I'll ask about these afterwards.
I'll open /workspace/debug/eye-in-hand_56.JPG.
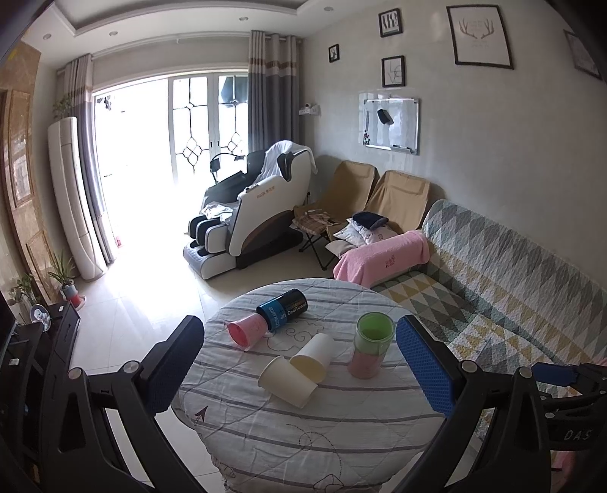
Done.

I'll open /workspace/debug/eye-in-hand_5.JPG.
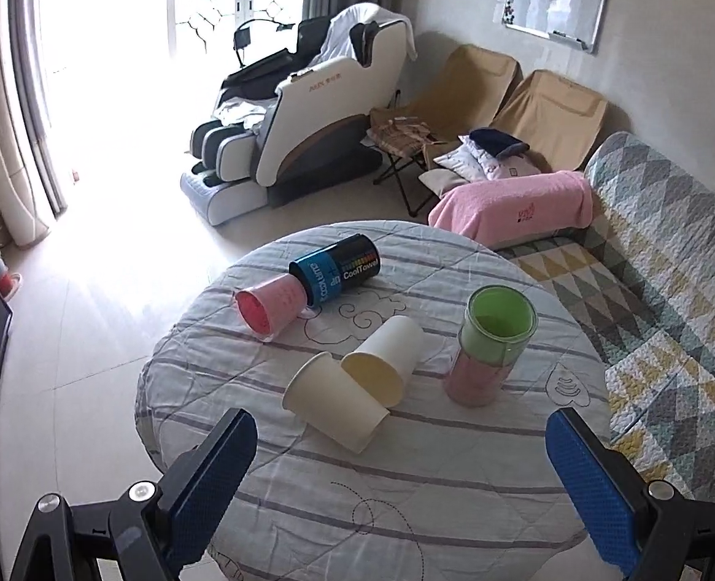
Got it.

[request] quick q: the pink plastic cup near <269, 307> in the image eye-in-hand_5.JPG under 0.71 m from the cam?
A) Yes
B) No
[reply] A)
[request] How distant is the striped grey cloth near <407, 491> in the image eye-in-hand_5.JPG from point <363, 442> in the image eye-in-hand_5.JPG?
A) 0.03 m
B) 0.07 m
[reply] B)
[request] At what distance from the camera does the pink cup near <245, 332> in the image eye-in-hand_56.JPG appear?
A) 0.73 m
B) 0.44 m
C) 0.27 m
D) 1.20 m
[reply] B)
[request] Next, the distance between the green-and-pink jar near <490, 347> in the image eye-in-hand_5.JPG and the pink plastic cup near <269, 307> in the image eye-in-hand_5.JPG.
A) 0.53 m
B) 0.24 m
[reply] B)
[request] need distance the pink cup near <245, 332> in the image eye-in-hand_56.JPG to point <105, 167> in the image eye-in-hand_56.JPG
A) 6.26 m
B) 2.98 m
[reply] B)
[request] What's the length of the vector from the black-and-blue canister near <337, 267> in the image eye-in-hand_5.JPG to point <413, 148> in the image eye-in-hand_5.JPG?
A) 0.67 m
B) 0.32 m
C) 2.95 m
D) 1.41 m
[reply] D)
